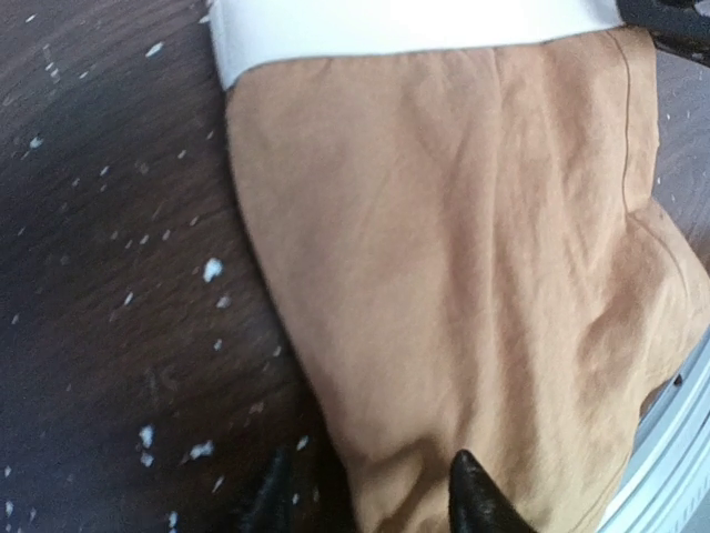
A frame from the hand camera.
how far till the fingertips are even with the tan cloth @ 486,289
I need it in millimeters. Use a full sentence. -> Along where the gripper points, the separation between its tips and the tan cloth @ 486,289 is 25 millimeters.
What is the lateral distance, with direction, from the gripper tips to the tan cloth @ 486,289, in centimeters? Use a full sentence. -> In the left-right direction, the tan cloth @ 486,289 is displaced from the claw by 3.1 centimeters to the right.
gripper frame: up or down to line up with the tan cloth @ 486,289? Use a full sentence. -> In the end effector's frame, the vertical direction toward the tan cloth @ 486,289 is up.
